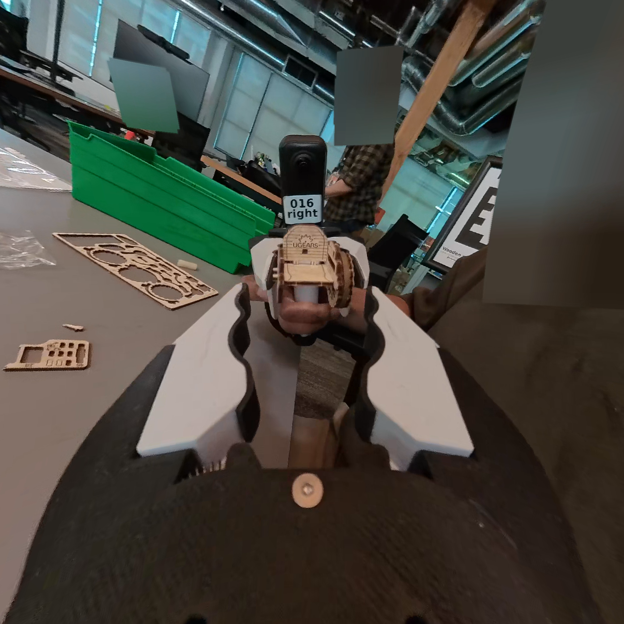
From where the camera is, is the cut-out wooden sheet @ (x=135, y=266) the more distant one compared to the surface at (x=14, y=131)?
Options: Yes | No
No
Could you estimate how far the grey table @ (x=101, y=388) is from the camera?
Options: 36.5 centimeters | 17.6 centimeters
17.6 centimeters
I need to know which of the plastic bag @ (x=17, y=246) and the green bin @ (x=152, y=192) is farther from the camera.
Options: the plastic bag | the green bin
the green bin
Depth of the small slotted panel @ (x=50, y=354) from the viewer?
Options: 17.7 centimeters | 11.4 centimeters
17.7 centimeters
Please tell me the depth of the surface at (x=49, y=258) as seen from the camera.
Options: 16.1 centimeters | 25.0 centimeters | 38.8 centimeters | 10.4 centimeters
25.0 centimeters
